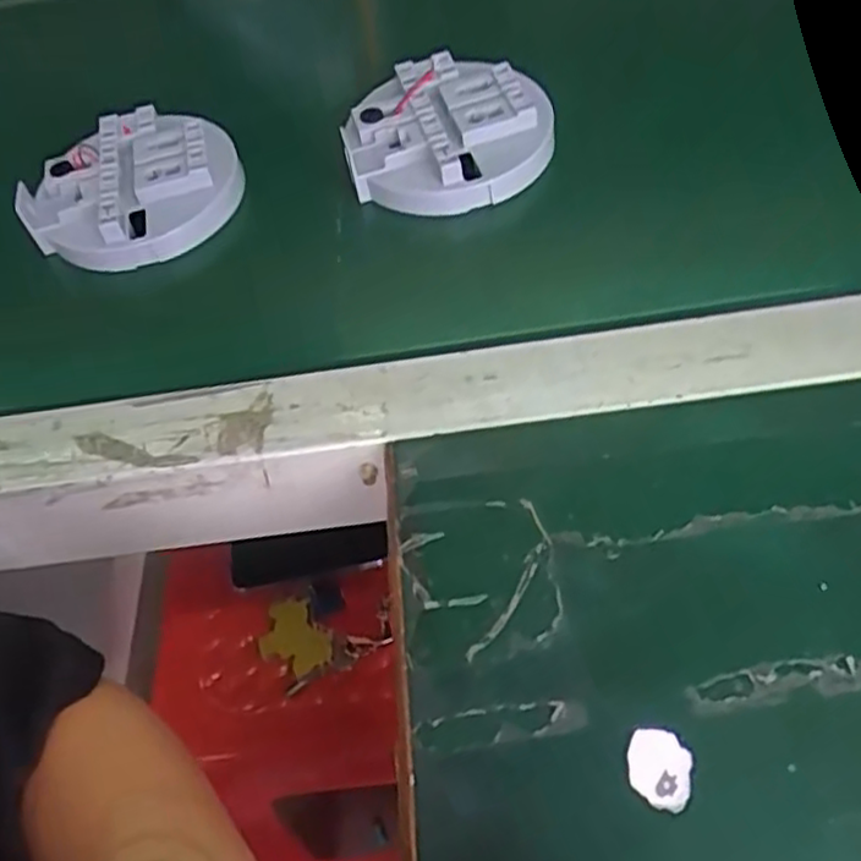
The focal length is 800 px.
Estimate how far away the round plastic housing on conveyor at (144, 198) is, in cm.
41.0
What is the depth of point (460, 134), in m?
0.392
